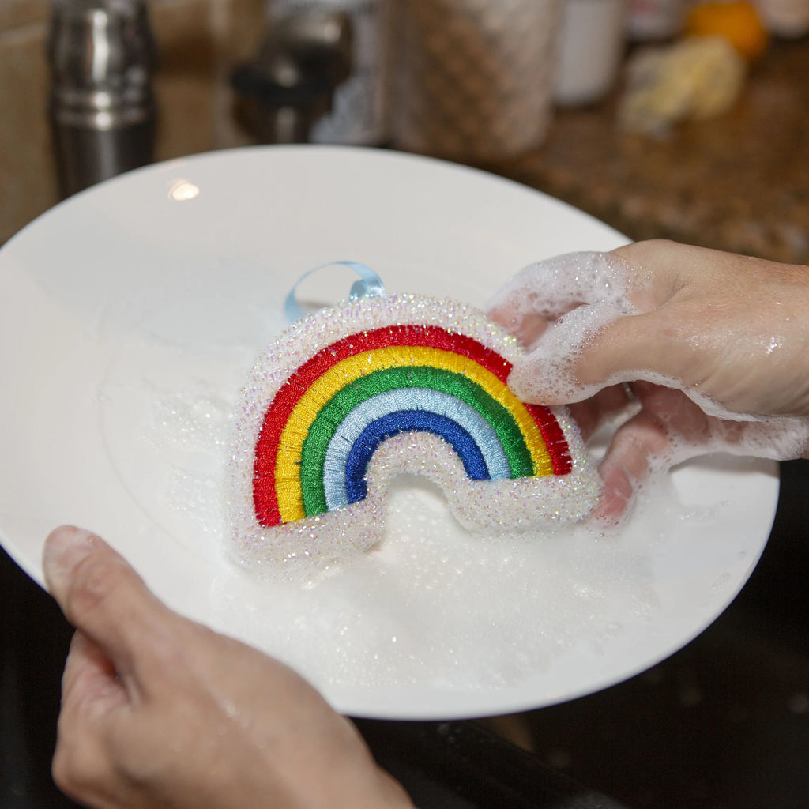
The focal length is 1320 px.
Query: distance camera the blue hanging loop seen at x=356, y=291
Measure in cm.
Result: 48.8 cm.
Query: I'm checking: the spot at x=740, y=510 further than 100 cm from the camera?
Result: No.
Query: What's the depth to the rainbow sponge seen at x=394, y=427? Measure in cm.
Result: 44.3 cm.
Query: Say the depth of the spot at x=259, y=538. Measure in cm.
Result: 41.1 cm.
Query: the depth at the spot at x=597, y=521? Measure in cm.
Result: 43.9 cm.
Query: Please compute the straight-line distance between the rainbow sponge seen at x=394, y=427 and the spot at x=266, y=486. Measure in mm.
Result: 48 mm.
